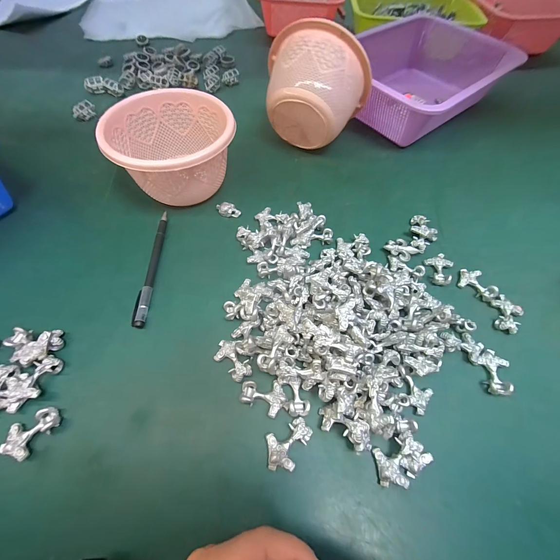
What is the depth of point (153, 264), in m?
0.30
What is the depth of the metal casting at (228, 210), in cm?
35.3
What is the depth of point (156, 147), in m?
0.31
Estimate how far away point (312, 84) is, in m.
0.34
